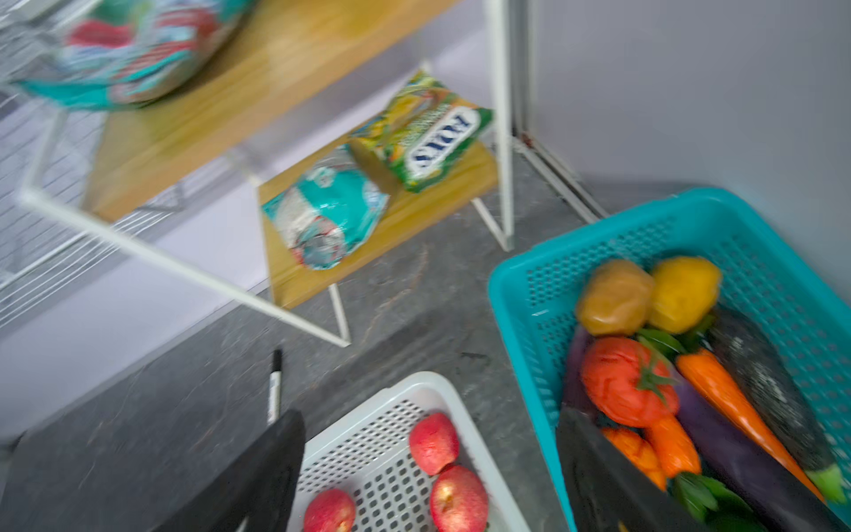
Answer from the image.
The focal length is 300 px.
**Question:** Right or left: which way to slide the gripper toward the teal basket @ (646,216)?
**Answer:** Right.

**Question:** In the direction the gripper is pointing, how far off is the teal basket @ (646,216)?
**Answer:** ~23.5 cm.

